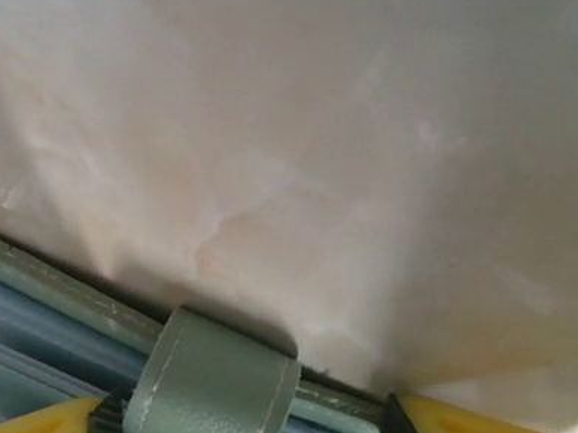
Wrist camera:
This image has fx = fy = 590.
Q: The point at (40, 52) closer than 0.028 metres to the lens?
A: No
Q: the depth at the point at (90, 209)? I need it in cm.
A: 7.8 centimetres
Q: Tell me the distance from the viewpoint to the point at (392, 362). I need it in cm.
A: 8.5 centimetres
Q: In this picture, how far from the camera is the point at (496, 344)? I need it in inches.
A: 2.9 inches
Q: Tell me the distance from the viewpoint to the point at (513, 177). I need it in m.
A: 0.052 metres
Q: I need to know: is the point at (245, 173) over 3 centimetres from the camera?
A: Yes
